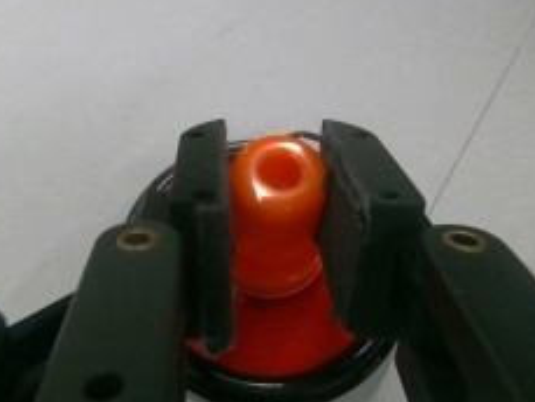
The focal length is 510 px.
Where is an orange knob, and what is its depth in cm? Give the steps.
Location: (276, 167)
Edges: (279, 136), (279, 295)
Size in the image = 295 - 136 = 159 px
Physical size: about 3.3 cm
Depth = focal length * physical size / size in the image = 510 * 3.3 / 159 = 10.6 cm
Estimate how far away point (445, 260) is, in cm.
6.8
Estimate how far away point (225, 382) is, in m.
0.10
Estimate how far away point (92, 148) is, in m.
0.15
